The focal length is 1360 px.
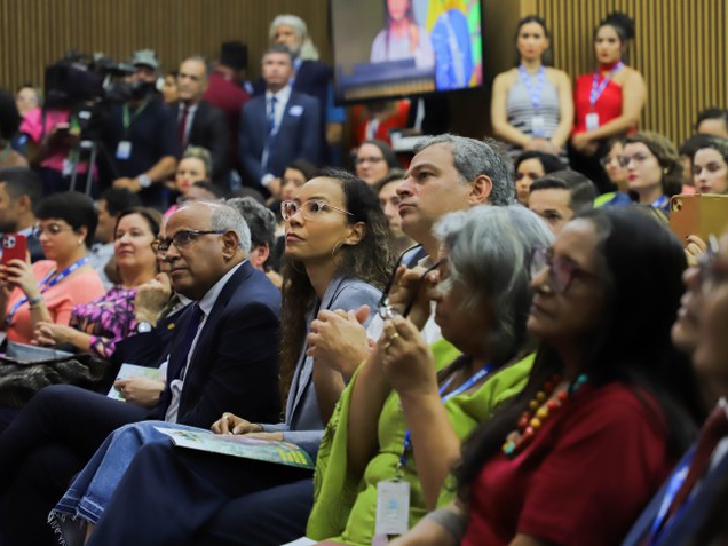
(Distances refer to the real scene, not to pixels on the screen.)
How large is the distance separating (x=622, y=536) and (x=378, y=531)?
2.21 feet

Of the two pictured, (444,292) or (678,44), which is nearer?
(444,292)

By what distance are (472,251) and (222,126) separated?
6.21 meters

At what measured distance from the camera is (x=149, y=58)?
9.10 meters

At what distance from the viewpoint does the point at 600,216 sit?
216 cm

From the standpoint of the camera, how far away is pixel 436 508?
240cm

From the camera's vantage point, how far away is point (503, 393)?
98.1 inches

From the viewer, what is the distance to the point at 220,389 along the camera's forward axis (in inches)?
148

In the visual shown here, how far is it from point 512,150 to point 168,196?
2.36 m

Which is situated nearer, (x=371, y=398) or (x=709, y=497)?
(x=709, y=497)

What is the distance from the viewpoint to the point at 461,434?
2523 mm

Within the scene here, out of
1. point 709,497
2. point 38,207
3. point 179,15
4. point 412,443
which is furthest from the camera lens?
point 179,15

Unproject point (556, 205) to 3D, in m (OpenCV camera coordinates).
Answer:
(0.68, -0.24, 4.78)

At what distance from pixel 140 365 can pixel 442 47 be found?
3850 millimetres

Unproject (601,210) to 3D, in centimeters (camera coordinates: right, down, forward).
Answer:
(38, -10, 220)

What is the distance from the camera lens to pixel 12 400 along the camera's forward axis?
4486 millimetres

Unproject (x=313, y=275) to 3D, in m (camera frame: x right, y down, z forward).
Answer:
(-0.14, 0.01, 3.75)

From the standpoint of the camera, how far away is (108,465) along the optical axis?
133 inches

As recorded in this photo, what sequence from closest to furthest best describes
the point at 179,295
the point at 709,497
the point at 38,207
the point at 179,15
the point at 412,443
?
the point at 709,497 < the point at 412,443 < the point at 179,295 < the point at 38,207 < the point at 179,15

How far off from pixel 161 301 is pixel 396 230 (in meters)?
0.94

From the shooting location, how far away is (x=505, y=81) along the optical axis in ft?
24.8

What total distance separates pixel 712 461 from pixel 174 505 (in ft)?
5.40

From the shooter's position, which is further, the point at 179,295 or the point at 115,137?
the point at 115,137
